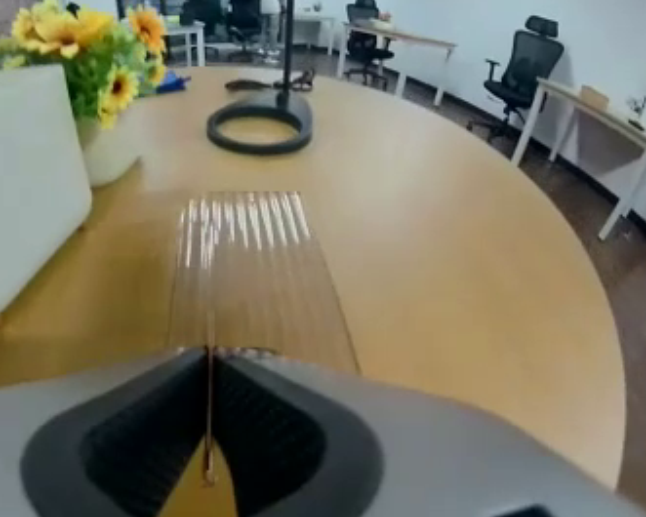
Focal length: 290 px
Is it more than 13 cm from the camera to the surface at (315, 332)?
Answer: Yes.
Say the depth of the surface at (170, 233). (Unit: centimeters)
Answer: 20.6 cm.
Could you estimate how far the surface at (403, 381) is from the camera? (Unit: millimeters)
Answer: 174 mm.
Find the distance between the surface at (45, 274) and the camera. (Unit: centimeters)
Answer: 14.8 cm.
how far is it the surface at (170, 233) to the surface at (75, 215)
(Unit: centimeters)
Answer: 7.6 cm.
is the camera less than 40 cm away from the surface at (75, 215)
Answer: Yes.
